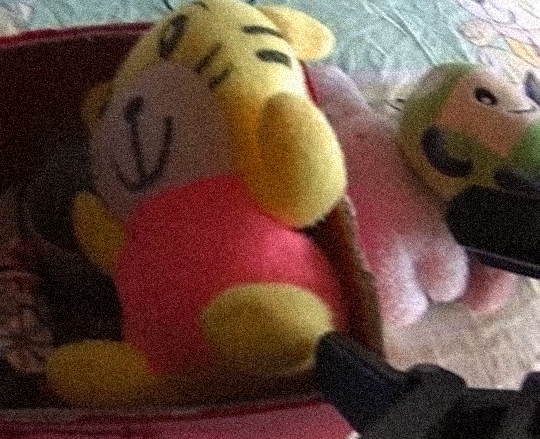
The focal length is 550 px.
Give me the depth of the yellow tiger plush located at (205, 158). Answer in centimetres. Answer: 18.9
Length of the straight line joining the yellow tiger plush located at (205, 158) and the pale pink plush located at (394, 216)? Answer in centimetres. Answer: 14.1
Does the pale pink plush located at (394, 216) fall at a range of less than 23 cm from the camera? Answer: no
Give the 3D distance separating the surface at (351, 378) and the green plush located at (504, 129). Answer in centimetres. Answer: 17.7
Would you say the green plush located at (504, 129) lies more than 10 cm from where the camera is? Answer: yes
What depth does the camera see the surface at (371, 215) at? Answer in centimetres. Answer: 29.6
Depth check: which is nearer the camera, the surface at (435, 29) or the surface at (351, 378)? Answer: surface at (351, 378)
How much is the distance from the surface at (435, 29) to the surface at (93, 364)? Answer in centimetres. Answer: 46.4
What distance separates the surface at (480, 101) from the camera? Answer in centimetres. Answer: 25.8
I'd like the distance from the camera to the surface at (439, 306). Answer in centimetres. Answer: 32.4
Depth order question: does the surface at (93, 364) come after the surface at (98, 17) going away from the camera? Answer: no
